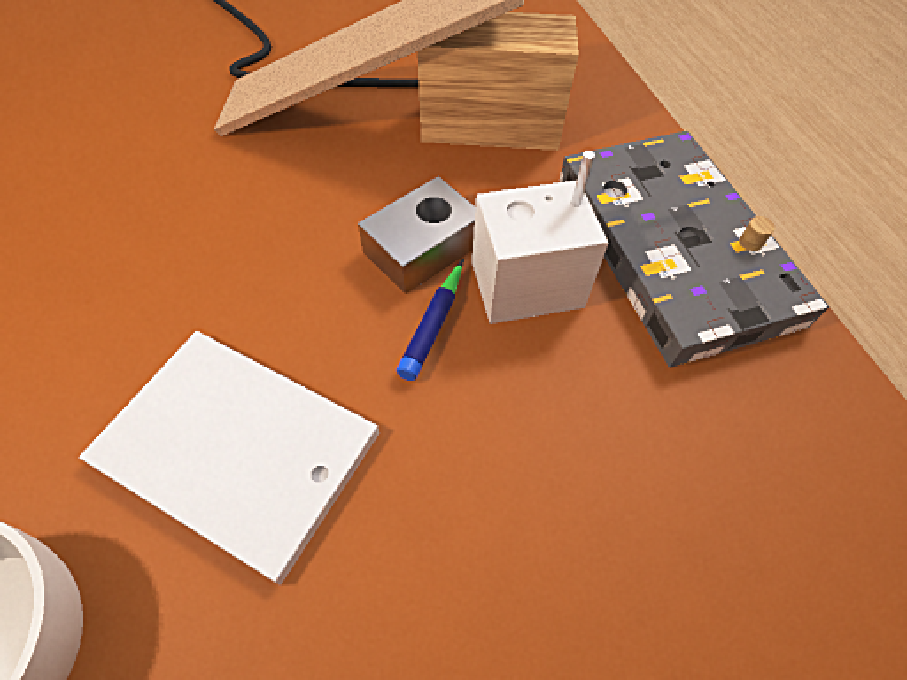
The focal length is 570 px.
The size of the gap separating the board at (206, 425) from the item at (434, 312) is 3 cm.
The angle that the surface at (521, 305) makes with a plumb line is 0 degrees.
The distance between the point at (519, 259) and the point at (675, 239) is 12 cm.
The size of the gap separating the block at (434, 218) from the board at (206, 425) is 9 cm.
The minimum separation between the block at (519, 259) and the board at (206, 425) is 10 cm.
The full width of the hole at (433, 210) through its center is 2 cm.
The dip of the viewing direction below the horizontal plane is 58 degrees.
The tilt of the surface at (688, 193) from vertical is 90 degrees.
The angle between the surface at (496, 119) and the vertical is 0 degrees.
